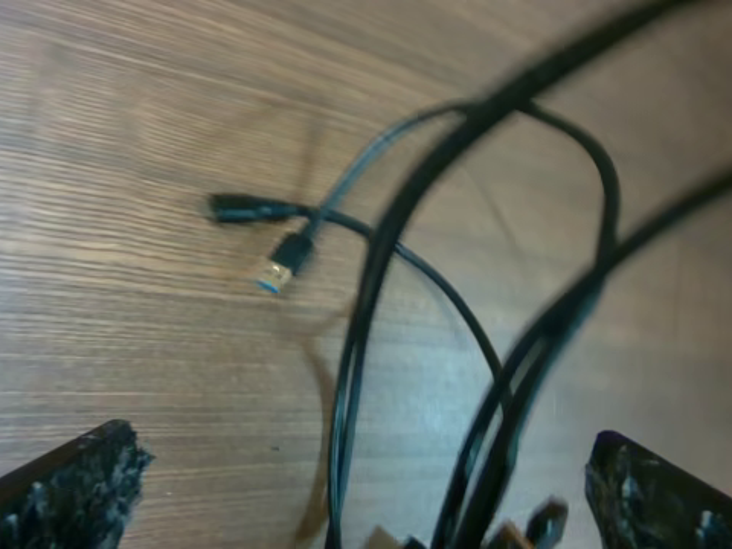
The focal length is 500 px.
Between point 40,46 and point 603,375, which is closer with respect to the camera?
point 40,46

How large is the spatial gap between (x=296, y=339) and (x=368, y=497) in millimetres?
97

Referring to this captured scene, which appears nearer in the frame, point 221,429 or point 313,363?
point 221,429

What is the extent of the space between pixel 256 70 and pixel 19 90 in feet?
0.35

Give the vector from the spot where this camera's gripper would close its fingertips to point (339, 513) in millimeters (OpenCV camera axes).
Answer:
(-14, 91, 163)

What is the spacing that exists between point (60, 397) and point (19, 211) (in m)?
0.08

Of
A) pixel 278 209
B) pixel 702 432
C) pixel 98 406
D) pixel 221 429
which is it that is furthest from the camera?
pixel 702 432

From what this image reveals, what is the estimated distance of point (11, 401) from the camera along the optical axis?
0.20m

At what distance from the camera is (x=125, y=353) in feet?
0.71

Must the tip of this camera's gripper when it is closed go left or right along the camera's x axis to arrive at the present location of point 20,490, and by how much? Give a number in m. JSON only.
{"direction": "left", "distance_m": 0.045}

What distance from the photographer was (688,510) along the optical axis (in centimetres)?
6.7

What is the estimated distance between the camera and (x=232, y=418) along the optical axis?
0.777 ft

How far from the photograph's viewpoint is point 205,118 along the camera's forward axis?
0.24 m

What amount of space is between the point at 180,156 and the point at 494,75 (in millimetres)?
223

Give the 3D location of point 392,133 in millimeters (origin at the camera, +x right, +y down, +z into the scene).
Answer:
(16, -84, 296)

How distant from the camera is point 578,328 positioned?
362 mm

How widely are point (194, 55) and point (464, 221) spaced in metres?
0.18

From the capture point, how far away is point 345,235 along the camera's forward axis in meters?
0.28

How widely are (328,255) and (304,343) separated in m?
0.05

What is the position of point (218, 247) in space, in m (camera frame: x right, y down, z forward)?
(-0.071, -0.013, 0.241)

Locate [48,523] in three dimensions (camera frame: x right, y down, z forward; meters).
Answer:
(-0.045, 0.035, 0.069)

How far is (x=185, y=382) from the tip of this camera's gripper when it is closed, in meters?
0.16

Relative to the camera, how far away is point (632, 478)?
80 mm

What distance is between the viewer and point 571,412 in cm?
35.1

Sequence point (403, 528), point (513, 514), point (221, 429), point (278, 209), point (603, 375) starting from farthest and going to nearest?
point (603, 375), point (513, 514), point (403, 528), point (278, 209), point (221, 429)

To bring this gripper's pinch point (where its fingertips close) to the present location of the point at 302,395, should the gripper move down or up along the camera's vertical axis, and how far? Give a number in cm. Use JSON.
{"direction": "down", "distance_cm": 2.8}

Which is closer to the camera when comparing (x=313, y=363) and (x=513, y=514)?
(x=313, y=363)
